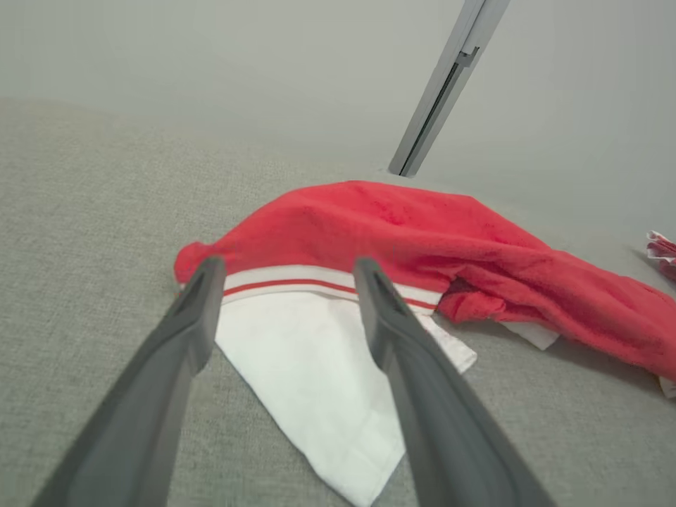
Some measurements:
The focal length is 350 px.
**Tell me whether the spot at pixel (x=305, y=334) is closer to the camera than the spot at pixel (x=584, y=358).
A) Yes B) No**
A

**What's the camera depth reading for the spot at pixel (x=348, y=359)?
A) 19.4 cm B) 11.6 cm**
A

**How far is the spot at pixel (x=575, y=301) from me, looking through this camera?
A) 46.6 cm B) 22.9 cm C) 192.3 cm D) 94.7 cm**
B

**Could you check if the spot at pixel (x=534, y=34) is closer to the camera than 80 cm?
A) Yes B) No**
A

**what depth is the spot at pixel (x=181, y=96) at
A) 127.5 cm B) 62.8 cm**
B

